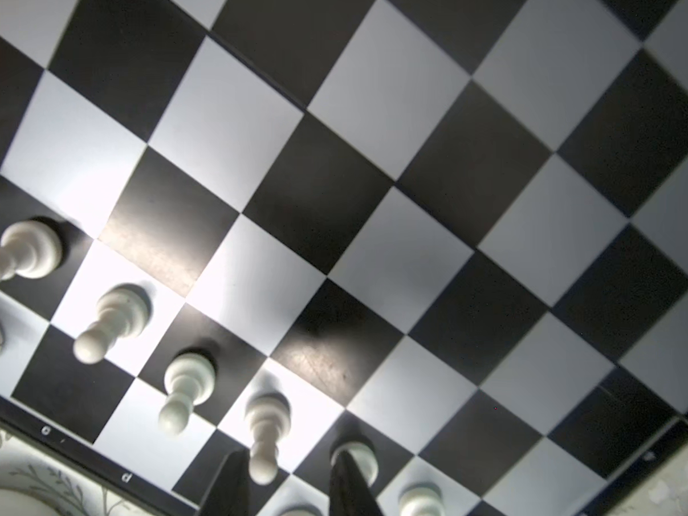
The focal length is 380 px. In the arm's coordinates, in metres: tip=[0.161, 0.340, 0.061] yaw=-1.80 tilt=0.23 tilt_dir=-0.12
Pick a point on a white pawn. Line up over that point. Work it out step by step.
White pawn: at (27, 252)
Where the gripper would land: (290, 390)
Offset right in the picture: about -0.073 m
Offset up in the picture: about 0.047 m
Picture right, in the arm's axes = (cos(yaw), sin(yaw)) = (cos(-1.80), sin(-1.80)) = (-0.227, -0.974)
Picture up, in the arm's axes = (-sin(yaw), cos(yaw)) = (0.974, -0.227)
Move = offset right * picture right + offset up * picture up = -0.073 * (-0.227, -0.974) + 0.047 * (0.974, -0.227) = (0.062, 0.060) m
Goal = tip + move = (0.161, 0.340) + (0.062, 0.060) = (0.223, 0.400) m
Distance to move = sqrt(0.062^2 + 0.060^2) = 0.086 m
Lined up before the move (within 0.02 m)? 0.086 >= 0.02, so no
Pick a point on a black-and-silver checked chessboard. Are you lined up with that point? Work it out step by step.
Black-and-silver checked chessboard: at (445, 162)
Where the gripper would land: (290, 390)
Offset right in the picture: about 0.045 m
Offset up in the picture: about 0.069 m
Picture right, in the arm's axes = (cos(yaw), sin(yaw)) = (cos(-1.80), sin(-1.80)) = (-0.227, -0.974)
Picture up, in the arm's axes = (-sin(yaw), cos(yaw)) = (0.974, -0.227)
Move = offset right * picture right + offset up * picture up = 0.045 * (-0.227, -0.974) + 0.069 * (0.974, -0.227) = (0.057, -0.059) m
Goal = tip + move = (0.161, 0.340) + (0.057, -0.059) = (0.218, 0.281) m
Distance to move = sqrt(0.057^2 + (-0.059)^2) = 0.082 m
Lined up (within 0.02 m)? 0.082 >= 0.02, so no
